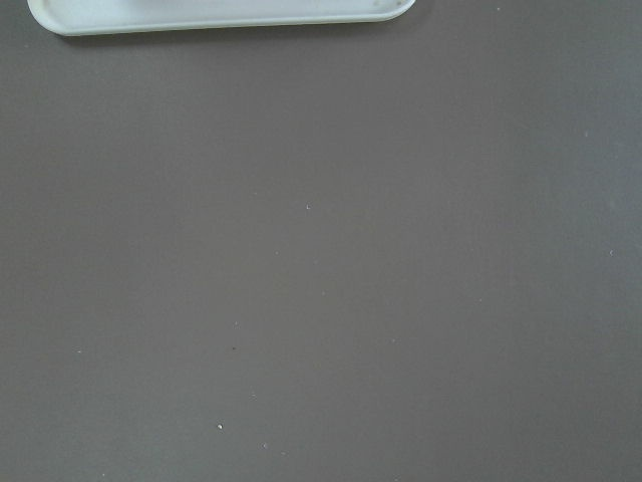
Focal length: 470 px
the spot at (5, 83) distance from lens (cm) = 37
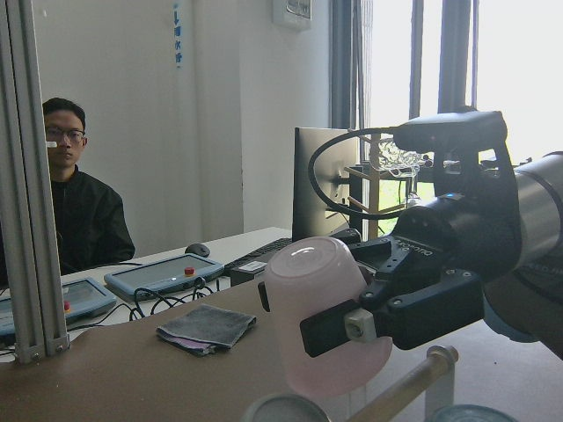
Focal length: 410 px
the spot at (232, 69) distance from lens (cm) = 248
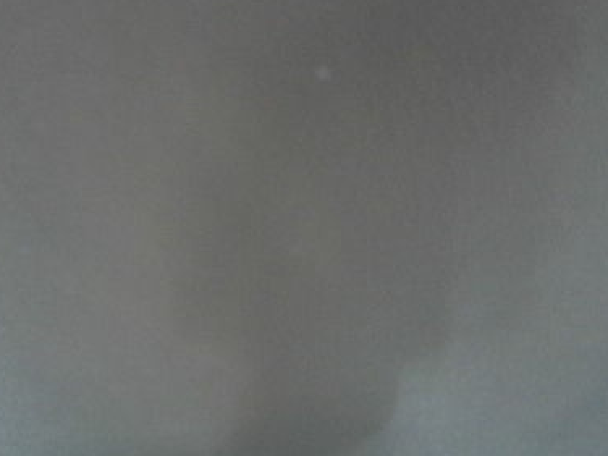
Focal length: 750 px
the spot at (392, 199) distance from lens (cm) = 9
